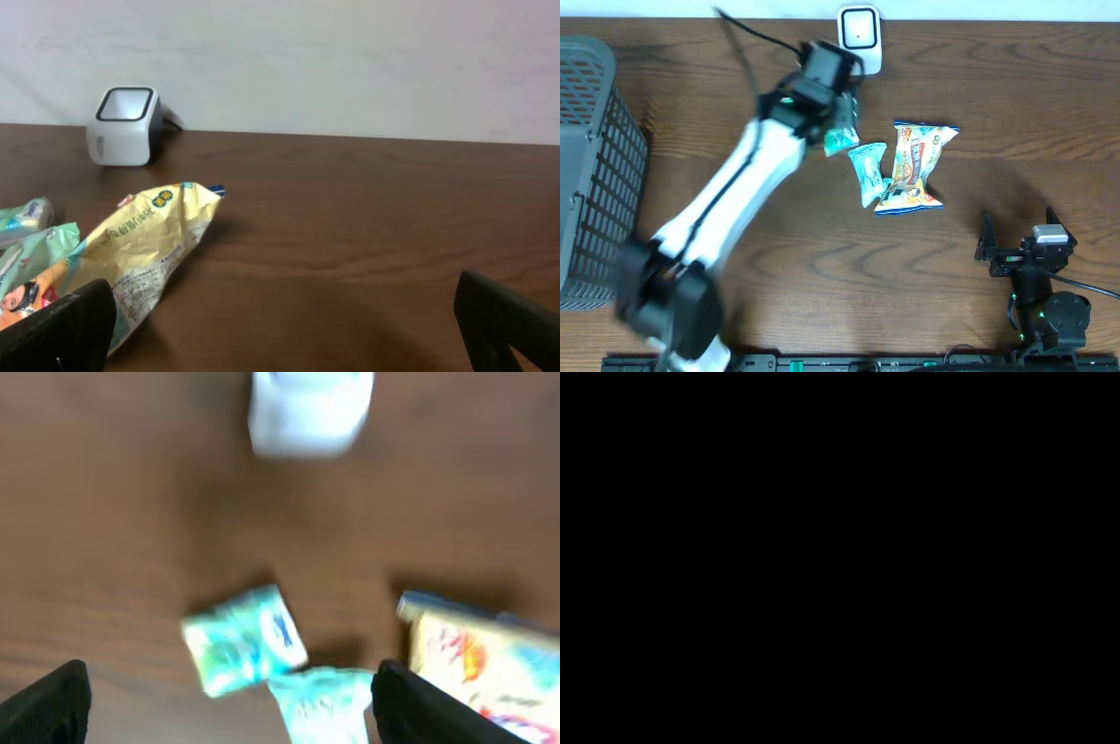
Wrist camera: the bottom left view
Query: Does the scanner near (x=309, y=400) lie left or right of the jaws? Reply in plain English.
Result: Easy: right.
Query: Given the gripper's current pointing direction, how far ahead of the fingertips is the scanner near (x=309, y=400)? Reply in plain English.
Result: Roughly 20.8 centimeters.
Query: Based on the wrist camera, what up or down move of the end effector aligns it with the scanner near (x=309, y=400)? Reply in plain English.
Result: 5.6 centimeters up.
